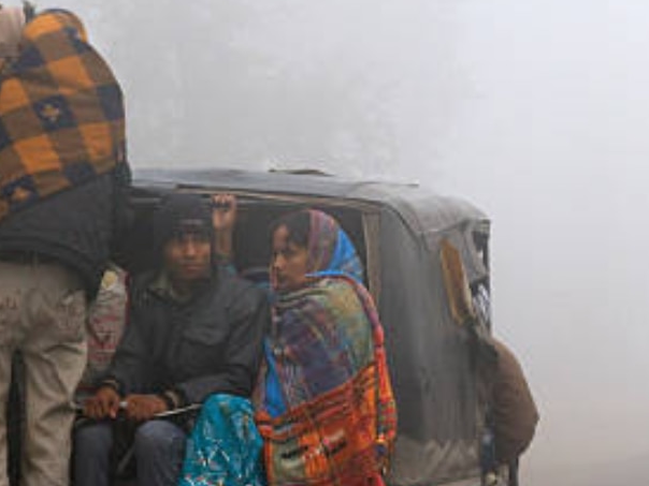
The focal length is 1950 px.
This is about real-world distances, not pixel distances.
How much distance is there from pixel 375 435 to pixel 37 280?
3.94 ft

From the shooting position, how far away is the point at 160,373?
6.77 m

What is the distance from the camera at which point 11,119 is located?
20.6 ft

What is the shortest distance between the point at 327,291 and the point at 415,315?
1.30ft

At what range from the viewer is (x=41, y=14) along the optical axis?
6.45 metres

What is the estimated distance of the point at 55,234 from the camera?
627cm

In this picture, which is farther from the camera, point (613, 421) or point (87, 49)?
point (613, 421)

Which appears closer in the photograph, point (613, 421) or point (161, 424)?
point (161, 424)

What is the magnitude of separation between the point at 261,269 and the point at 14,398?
1152 mm

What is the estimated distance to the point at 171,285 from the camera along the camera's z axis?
684 centimetres

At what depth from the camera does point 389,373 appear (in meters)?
6.66

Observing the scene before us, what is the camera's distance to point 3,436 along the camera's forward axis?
628cm

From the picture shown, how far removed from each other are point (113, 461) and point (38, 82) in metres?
1.28

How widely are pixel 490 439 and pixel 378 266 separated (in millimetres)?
1316

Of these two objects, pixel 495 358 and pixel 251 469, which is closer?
pixel 251 469

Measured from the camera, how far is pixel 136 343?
6.75m

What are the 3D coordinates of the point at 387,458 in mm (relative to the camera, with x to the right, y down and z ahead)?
(205, 704, 6330)

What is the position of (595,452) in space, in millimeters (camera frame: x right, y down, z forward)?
(3987, 3078, 28465)

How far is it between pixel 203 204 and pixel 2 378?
1.01 m

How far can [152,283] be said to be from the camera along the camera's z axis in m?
6.89

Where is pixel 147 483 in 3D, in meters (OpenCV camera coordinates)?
(-0.57, 0.77, 6.26)

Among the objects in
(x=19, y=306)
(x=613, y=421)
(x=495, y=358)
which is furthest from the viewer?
(x=613, y=421)

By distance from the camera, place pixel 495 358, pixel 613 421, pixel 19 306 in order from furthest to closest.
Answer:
pixel 613 421
pixel 495 358
pixel 19 306
